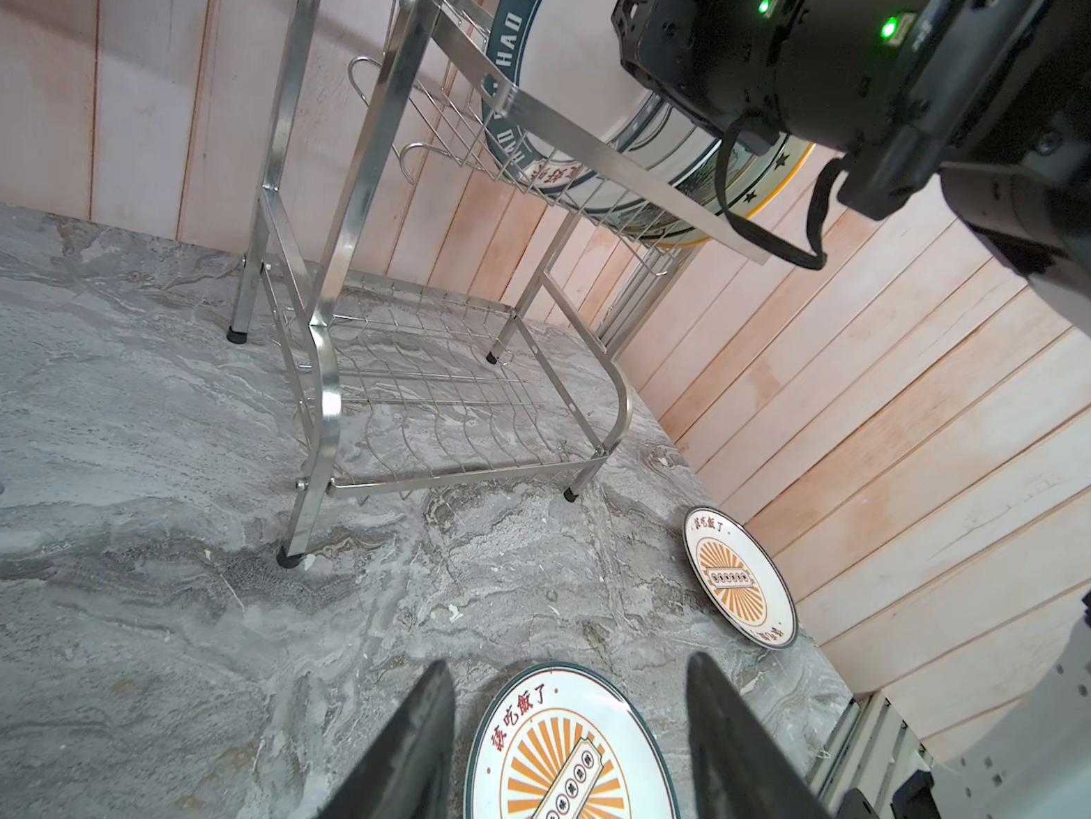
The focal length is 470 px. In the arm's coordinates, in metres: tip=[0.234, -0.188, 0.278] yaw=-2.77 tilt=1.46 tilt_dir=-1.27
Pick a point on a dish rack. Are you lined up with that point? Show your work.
Dish rack: pixel (327, 402)
Spot straight below the gripper: below the image
Gap right in the image ≈ -0.093 m
Gap up in the image ≈ 0.180 m
Image right, in the arm's axes = (cos(yaw), sin(yaw)) = (cos(-2.77), sin(-2.77)) = (-0.932, -0.363)
Image up, in the arm's axes = (-sin(yaw), cos(yaw)) = (0.363, -0.932)
Move = gap right * image right + gap up * image up = -0.093 * (-0.932, -0.363) + 0.180 * (0.363, -0.932) = (0.152, -0.134) m
Target = tip + move = (0.234, -0.188) + (0.152, -0.134) = (0.386, -0.322) m
Length of the move = sqrt(0.152^2 + (-0.134)^2) = 0.203 m
Lined up (within 0.02 m)? 0.203 >= 0.02, so no
